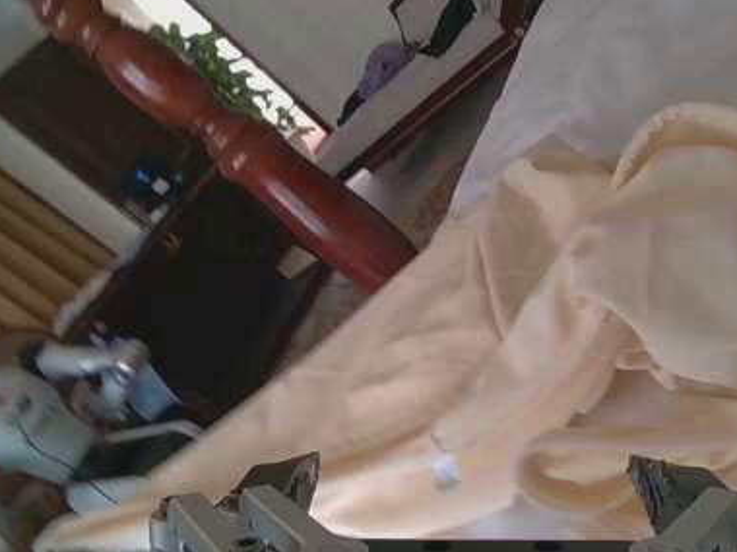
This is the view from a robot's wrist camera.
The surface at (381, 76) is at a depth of 4.061 meters.
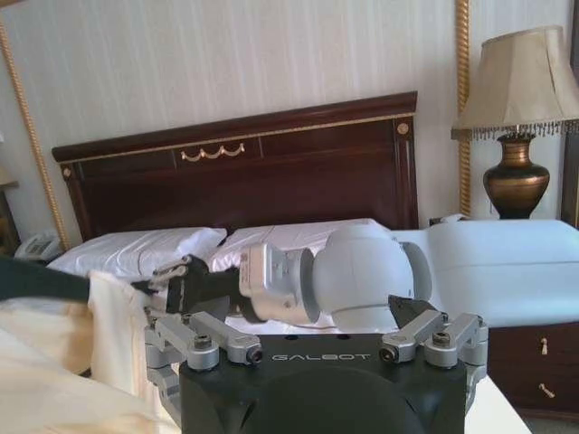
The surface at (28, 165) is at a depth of 2.172 meters.
